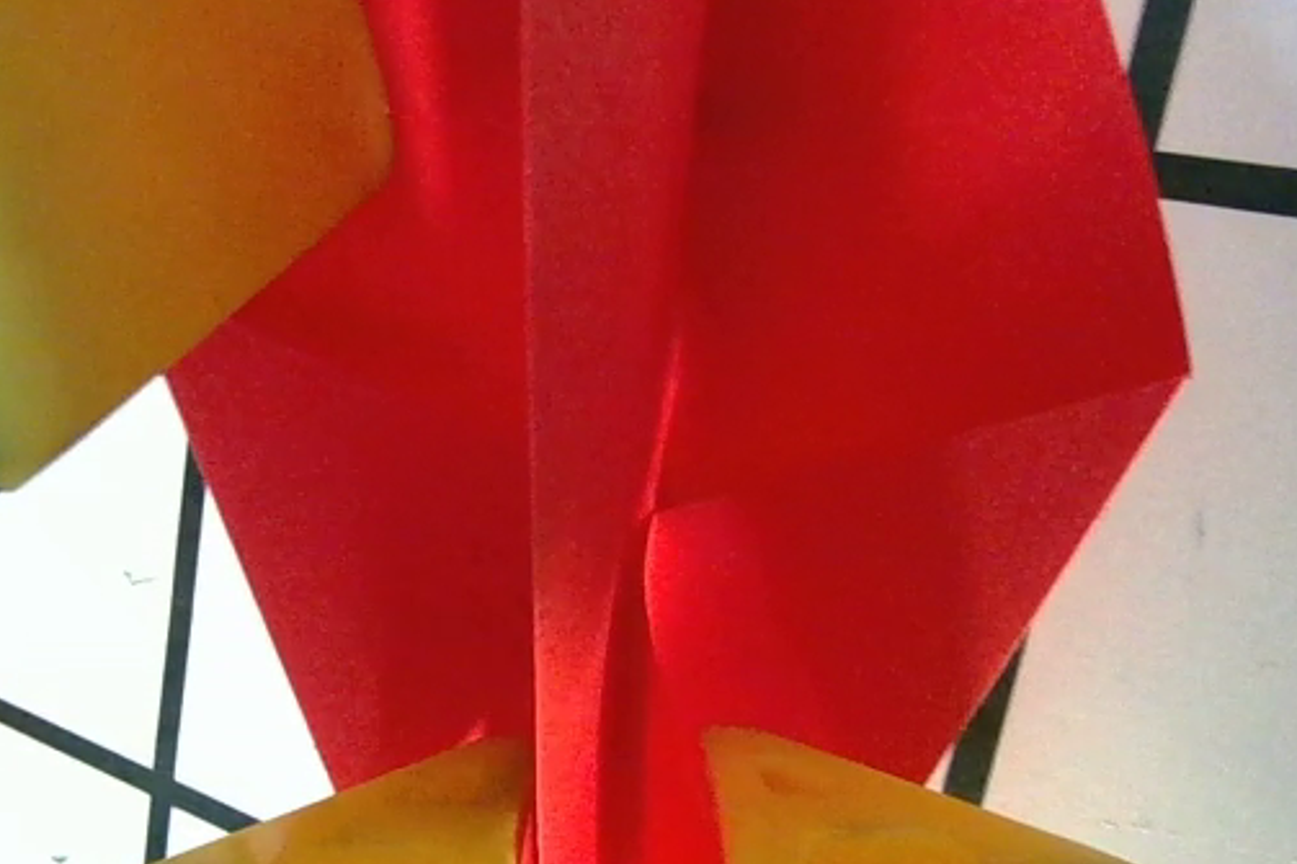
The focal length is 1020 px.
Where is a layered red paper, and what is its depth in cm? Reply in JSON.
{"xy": [736, 359], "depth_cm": 10.1}
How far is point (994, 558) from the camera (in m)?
0.095
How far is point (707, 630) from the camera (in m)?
0.105
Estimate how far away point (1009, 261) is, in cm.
9.2
